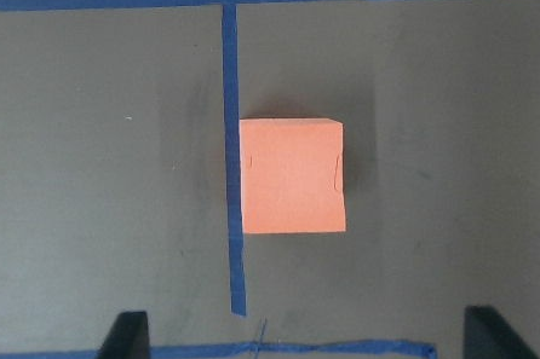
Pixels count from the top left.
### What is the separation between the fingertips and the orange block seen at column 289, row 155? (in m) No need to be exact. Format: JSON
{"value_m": 0.17}

